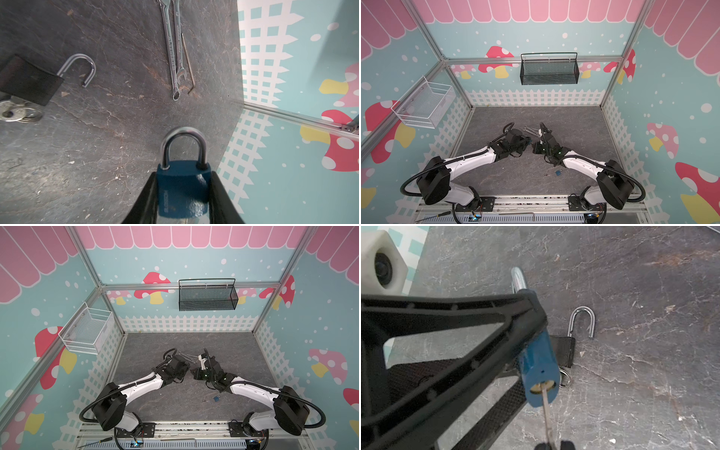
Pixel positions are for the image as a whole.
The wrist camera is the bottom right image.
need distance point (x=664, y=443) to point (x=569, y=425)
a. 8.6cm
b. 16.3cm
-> a. 8.6cm
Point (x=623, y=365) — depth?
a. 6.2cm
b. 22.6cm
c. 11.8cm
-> b. 22.6cm
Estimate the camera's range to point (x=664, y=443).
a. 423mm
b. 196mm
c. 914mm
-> b. 196mm
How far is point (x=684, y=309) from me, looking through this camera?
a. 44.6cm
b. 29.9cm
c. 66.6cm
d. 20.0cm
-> d. 20.0cm
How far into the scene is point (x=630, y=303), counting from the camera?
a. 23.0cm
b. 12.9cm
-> a. 23.0cm
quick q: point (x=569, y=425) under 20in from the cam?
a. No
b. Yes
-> b. Yes
